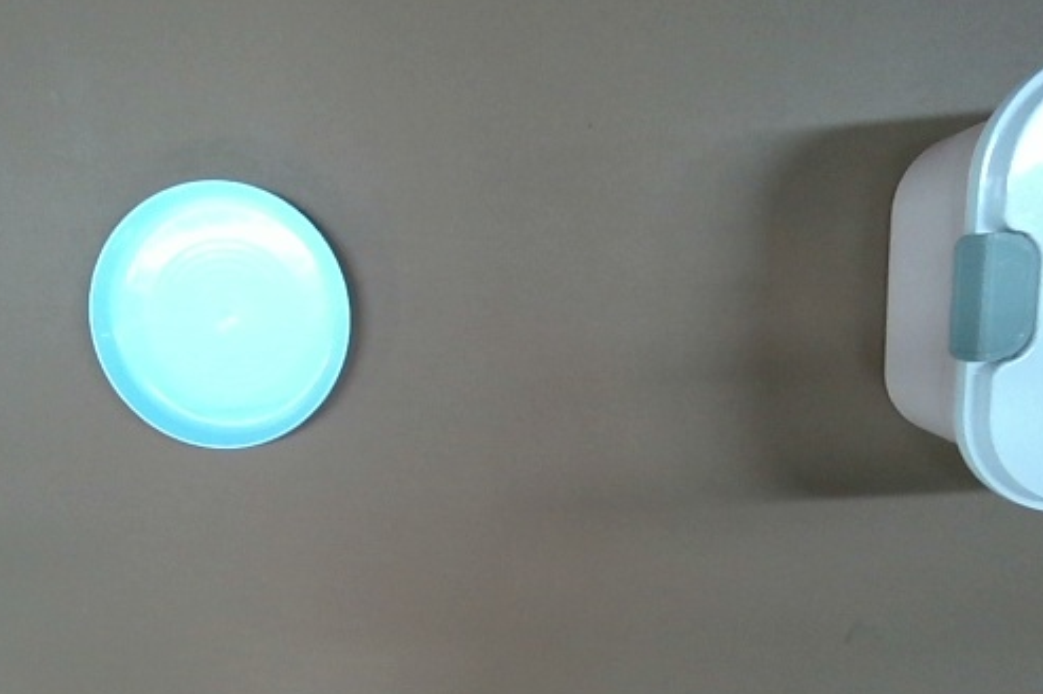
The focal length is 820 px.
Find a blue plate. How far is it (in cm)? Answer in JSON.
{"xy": [218, 299], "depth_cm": 57.9}
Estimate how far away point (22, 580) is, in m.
0.639
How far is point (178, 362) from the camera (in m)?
0.590
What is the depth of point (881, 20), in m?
0.525
